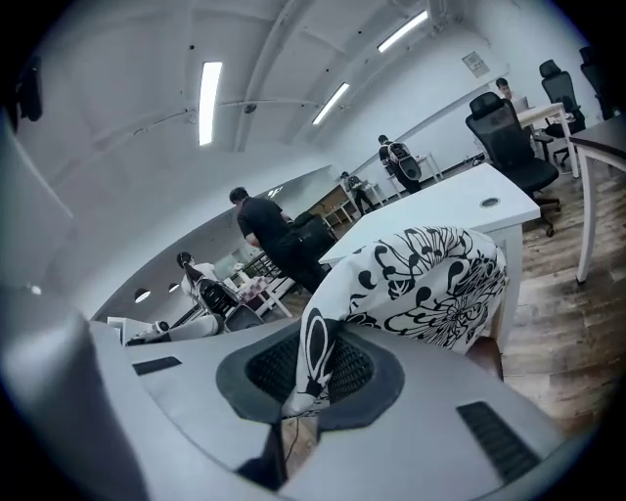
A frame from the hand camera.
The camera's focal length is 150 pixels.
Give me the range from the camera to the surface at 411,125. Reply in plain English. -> In this image, the depth of the surface at 411,125 is roughly 2.81 m.
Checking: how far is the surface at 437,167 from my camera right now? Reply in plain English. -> The camera sees the surface at 437,167 at a depth of 2.84 m.
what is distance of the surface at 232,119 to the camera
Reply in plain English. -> The z-distance from the camera to the surface at 232,119 is 2.28 m.
